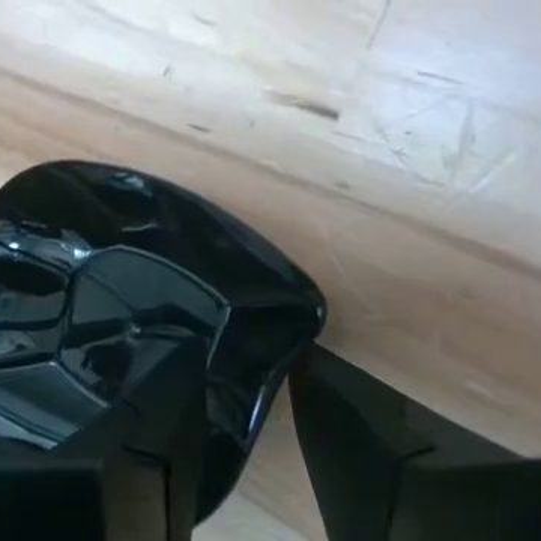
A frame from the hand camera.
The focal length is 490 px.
On the wrist cam picture, the glossy black mini plate at (120, 325) is away from where the fingers aim, vertically, by 0.6 cm up.
The arm's lateral step to align the jaws with the glossy black mini plate at (120, 325) is 2.9 cm to the left.
